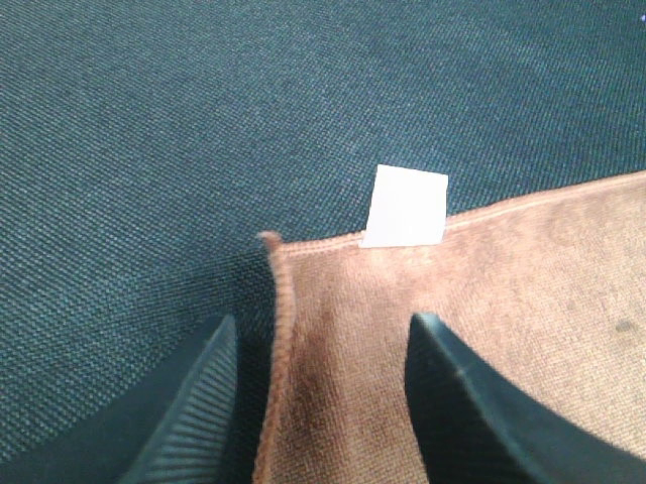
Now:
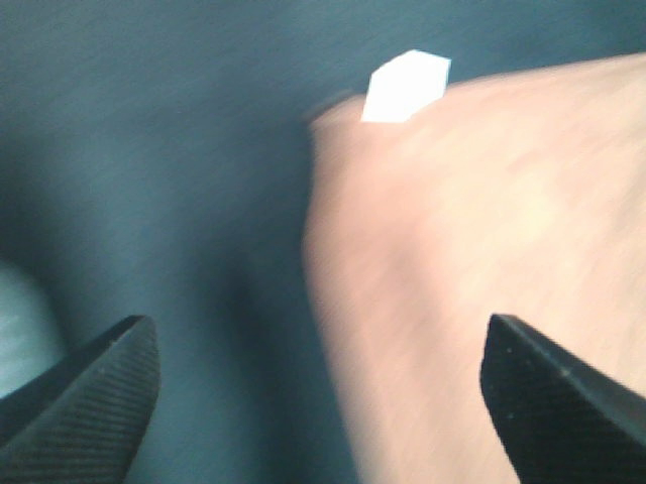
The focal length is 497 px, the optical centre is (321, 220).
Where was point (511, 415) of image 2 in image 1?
on the gripper
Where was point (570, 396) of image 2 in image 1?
on the gripper
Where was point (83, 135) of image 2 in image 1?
out of view
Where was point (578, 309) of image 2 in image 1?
out of view
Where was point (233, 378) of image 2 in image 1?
out of view
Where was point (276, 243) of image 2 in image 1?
out of view
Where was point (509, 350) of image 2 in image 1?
on the gripper
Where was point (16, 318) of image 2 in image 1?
out of view
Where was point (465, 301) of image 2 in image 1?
out of view
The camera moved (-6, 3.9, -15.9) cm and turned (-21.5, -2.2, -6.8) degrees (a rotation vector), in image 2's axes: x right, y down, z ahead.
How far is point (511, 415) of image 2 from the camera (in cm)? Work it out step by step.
Same point in image 1: it moves with the camera, so can't triangulate
Depth by eye ≈ 10.7 cm
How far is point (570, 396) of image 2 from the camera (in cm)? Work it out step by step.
Same point in image 1: it moves with the camera, so can't triangulate
Depth by eye ≈ 8.5 cm
